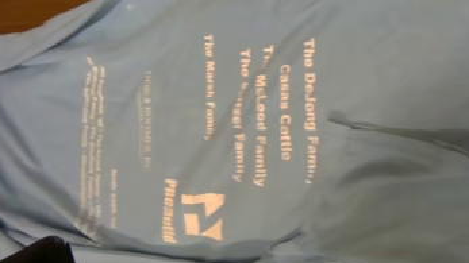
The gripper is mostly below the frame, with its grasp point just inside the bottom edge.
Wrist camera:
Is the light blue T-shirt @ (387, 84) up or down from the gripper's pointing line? down
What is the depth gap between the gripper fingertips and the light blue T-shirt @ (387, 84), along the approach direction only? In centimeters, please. about 22.4 centimeters
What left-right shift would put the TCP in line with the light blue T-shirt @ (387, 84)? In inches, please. right: 3.1 inches
